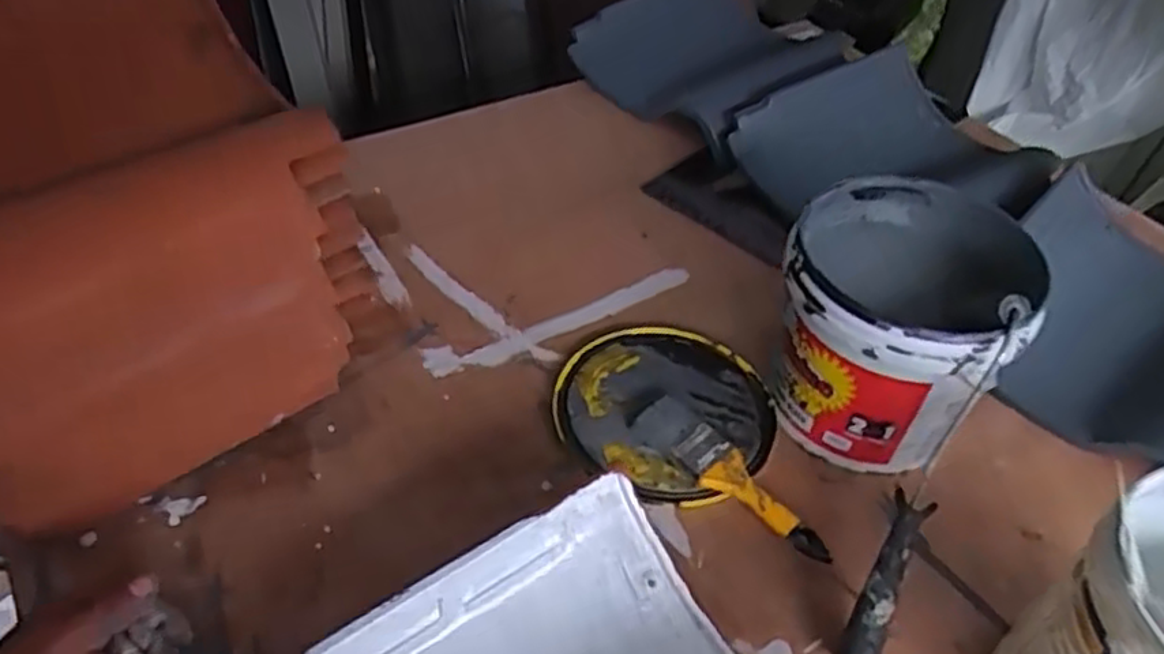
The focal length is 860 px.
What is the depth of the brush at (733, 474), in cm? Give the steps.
Edge pixels: (639, 413), (831, 560)
Actual size across the view ≈ 20.3 cm
Size in the image = √((831 - 639)² + (560 - 413)²) = 242 px
Distance = focal length × actual size / size in the image = 860 × 20.3 / 242 = 72.1 cm
